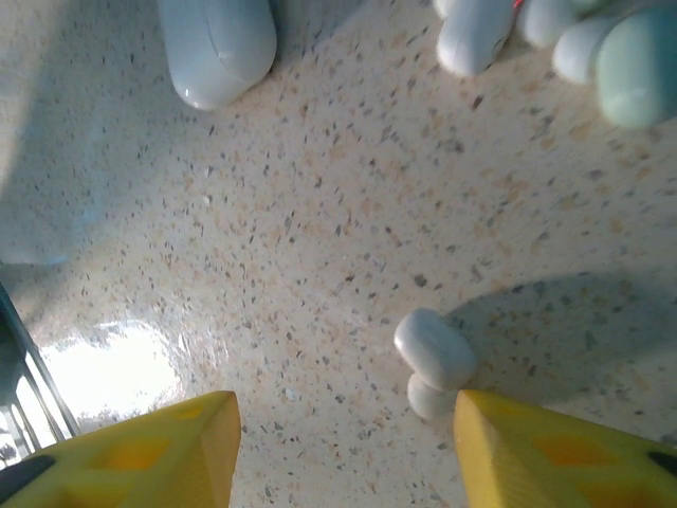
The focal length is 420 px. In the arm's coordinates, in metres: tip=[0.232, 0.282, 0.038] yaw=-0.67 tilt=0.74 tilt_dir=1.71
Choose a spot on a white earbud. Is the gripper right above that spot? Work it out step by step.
White earbud: pixel (435, 360)
Spot straight below the gripper: (402, 382)
Gap right in the image: about 0.014 m
Gap up in the image: about 0.010 m
Image right, in the arm's axes = (cos(yaw), sin(yaw)) = (cos(-0.67), sin(-0.67)) = (0.784, -0.621)
Image up, in the arm's axes = (-sin(yaw), cos(yaw)) = (0.621, 0.784)
Move = gap right * image right + gap up * image up = 0.014 * (0.784, -0.621) + 0.010 * (0.621, 0.784) = (0.017, -0.001) m
Goal = tip + move = (0.232, 0.282) + (0.017, -0.001) = (0.249, 0.281) m
Length of the move = sqrt(0.017^2 + (-0.001)^2) = 0.017 m
Lined up (within 0.02 m)? 0.017 < 0.02, so yes
